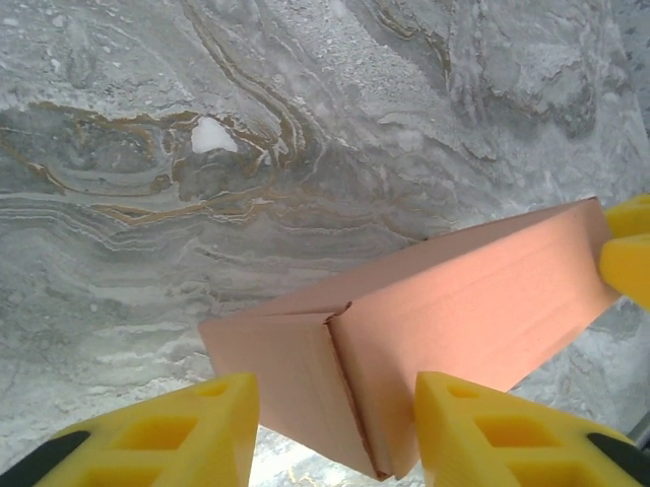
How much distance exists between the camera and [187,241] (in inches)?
6.84

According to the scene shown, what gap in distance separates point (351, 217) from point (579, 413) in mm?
268

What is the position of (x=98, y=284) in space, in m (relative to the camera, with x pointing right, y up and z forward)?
(-0.089, -0.016, 0.152)

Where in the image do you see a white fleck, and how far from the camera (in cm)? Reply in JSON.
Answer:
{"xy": [210, 135], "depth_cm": 18.7}

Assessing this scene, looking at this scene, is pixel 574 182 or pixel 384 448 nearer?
pixel 384 448

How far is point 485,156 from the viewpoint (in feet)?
1.010

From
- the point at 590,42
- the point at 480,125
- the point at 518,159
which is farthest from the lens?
the point at 590,42

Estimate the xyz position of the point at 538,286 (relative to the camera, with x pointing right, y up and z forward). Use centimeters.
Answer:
(7.1, -1.5, 13.5)

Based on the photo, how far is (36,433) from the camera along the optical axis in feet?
0.444

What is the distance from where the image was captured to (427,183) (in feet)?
0.871

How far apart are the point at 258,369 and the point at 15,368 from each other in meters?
0.084

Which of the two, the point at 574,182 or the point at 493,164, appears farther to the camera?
the point at 574,182

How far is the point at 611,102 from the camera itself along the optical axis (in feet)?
1.535

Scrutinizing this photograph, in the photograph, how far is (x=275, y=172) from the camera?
0.203 meters

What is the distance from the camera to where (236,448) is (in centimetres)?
7.5

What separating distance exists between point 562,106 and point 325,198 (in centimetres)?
31.4

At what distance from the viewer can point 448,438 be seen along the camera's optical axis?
0.067 meters
